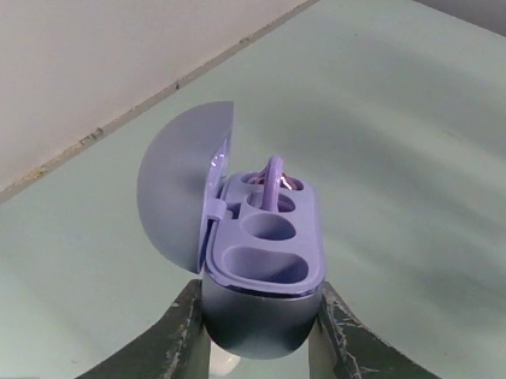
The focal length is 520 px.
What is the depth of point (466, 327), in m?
0.465
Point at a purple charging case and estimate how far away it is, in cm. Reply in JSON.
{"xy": [230, 224], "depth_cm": 12.4}
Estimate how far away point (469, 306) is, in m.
0.479
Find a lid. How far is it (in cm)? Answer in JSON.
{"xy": [183, 166], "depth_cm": 11.4}
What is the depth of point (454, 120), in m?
0.640
